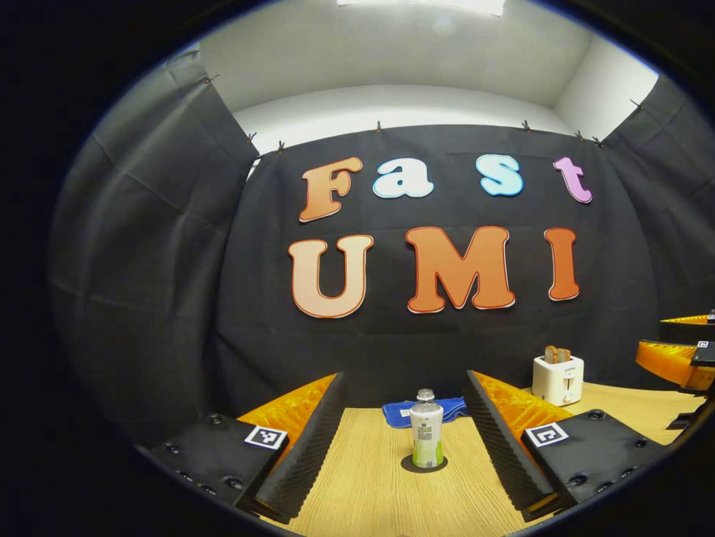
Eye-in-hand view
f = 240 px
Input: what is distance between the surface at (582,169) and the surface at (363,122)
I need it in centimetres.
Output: 136.8
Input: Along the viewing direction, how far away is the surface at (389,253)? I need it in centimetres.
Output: 79.4
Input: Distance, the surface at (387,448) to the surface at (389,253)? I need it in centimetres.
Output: 67.0
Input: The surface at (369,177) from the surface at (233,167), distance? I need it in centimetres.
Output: 74.7
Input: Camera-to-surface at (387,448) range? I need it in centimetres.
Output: 41.9
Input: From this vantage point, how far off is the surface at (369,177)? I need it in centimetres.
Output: 99.2
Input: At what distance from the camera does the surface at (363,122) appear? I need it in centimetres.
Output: 131.9
